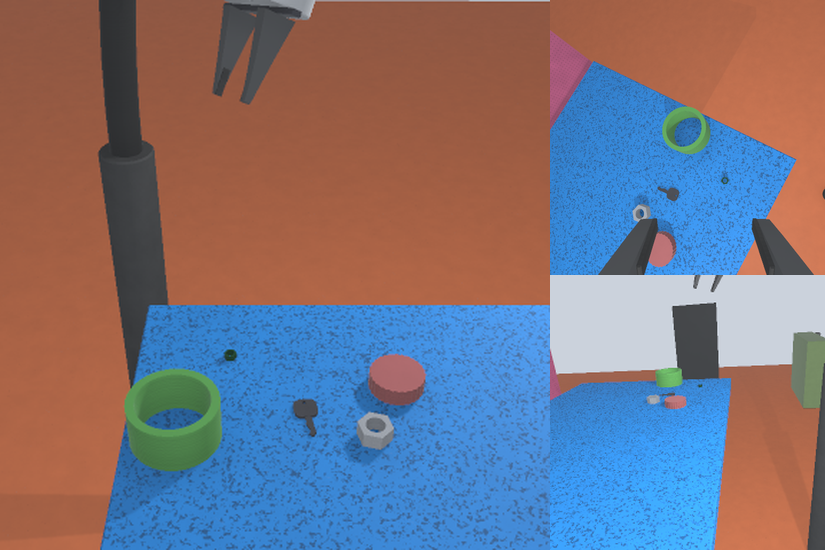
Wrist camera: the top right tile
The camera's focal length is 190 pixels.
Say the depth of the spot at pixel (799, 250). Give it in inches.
About 41.1 inches
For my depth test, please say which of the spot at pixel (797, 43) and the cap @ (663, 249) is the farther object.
The spot at pixel (797, 43)
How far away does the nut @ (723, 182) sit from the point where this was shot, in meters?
About 0.382 meters
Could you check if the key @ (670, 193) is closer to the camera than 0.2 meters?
Nope
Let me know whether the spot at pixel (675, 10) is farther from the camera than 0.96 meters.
Yep
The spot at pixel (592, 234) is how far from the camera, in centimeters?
About 45.3 centimeters
